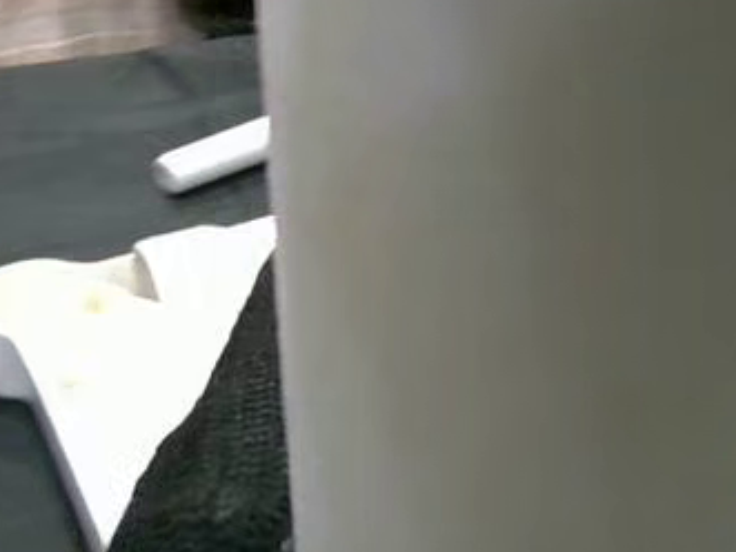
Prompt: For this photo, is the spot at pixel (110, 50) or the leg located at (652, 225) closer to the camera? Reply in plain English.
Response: Comparing how far the spot at pixel (110, 50) and the leg located at (652, 225) are from the camera, the nearer is the leg located at (652, 225).

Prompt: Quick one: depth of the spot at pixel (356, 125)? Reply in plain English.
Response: From the lens, the spot at pixel (356, 125) is about 5.3 cm away.

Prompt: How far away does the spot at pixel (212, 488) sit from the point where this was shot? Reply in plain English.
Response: The distance from the camera to the spot at pixel (212, 488) is 7.3 cm.

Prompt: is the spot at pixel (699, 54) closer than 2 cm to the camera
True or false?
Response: false

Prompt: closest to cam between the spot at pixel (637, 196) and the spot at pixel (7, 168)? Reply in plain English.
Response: From the camera's viewpoint, the closer of the spot at pixel (637, 196) and the spot at pixel (7, 168) is the spot at pixel (637, 196).

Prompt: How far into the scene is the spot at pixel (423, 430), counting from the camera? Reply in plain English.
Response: The spot at pixel (423, 430) has a depth from the camera of 6.1 cm.

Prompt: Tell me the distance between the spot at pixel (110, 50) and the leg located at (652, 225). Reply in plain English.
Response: The real-world distance between the spot at pixel (110, 50) and the leg located at (652, 225) is approximately 124.6 cm.

